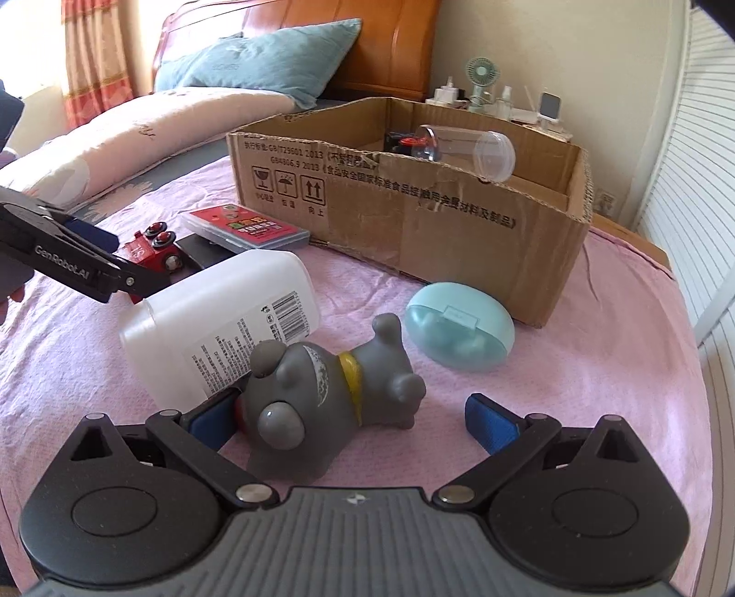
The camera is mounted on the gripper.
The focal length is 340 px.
- Report the depth value at pixel <365, 215>. A rough figure will do.
- 203mm
- How far into the scene is pixel <466, 180>, counting from the camera? A rough figure will do.
- 153mm
- What's the range from the camera to pixel <166, 156>? A rough figure will do.
- 624mm
- Estimate the distance between the camera and pixel <599, 144>. A rough figure will do.
- 846mm
- Which of pixel <495, 466> and pixel <132, 345> is the camera farther from?
- pixel <132, 345>
- Compute the depth of pixel <203, 107> in camera coordinates. A rough figure will do.
- 650mm
